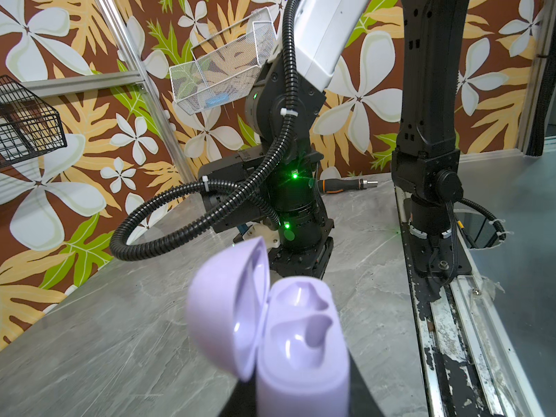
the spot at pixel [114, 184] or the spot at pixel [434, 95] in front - the spot at pixel [434, 95]
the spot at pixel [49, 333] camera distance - 48.0 centimetres
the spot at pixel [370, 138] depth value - 63.4 centimetres
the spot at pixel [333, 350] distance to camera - 5.9 centimetres
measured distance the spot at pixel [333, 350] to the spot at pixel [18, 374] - 59.7 centimetres
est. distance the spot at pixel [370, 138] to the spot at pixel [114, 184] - 73.5 centimetres
